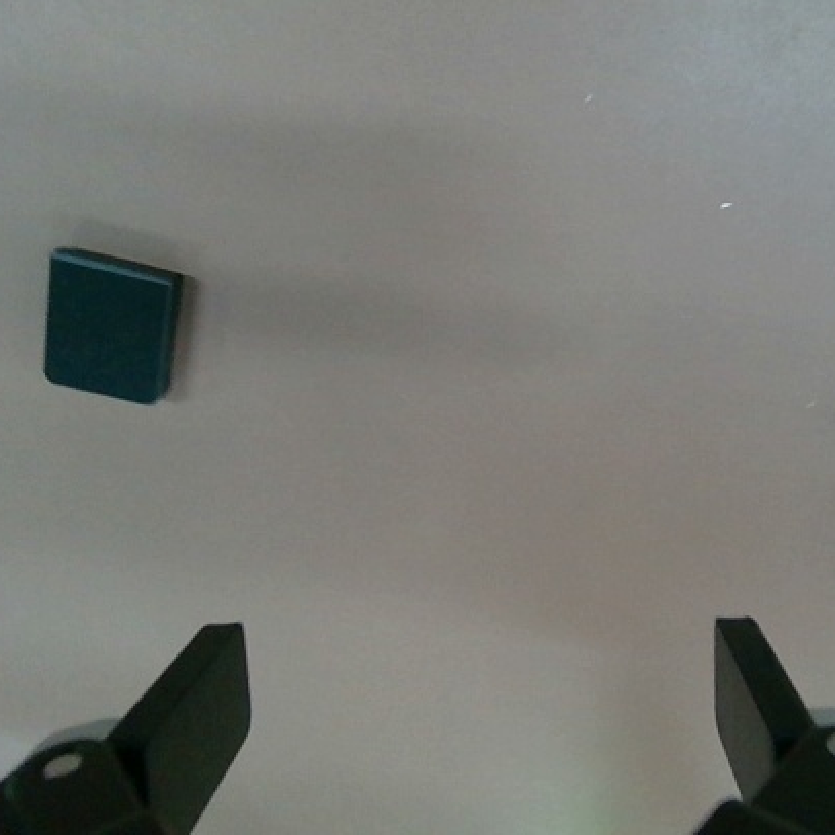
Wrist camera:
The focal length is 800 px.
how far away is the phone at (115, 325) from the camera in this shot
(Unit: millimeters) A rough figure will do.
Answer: 465 millimetres.
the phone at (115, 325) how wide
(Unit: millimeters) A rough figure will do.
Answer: 75 millimetres
